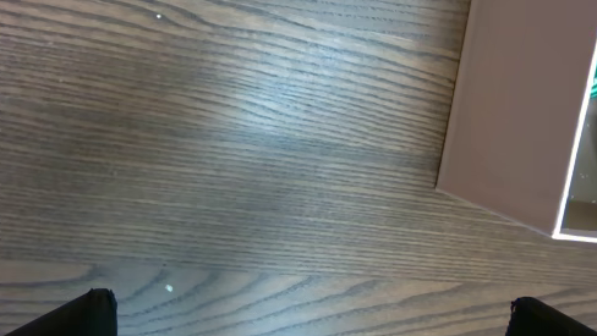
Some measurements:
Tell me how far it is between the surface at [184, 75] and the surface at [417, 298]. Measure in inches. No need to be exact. 9 in
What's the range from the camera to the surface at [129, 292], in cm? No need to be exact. 24 cm
